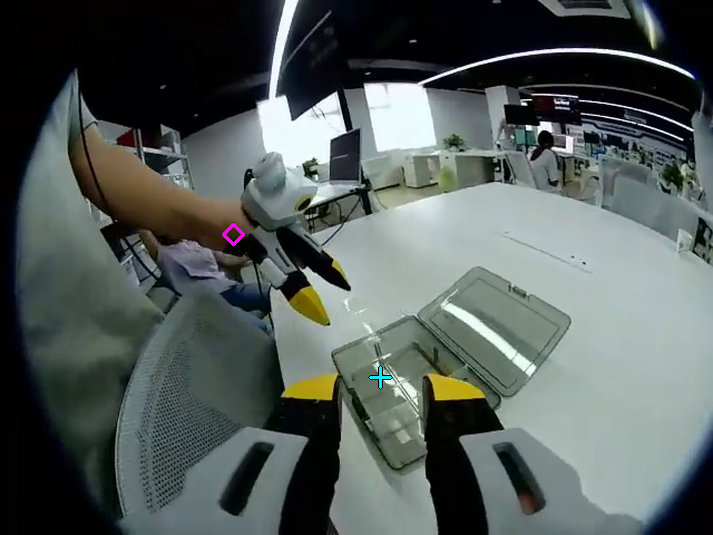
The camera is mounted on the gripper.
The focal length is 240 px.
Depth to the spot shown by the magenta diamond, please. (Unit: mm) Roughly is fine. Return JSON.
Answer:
{"value_mm": 241}
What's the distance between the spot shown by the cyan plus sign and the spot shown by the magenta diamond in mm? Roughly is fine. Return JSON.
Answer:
{"value_mm": 252}
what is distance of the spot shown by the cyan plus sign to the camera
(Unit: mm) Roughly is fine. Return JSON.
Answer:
{"value_mm": 275}
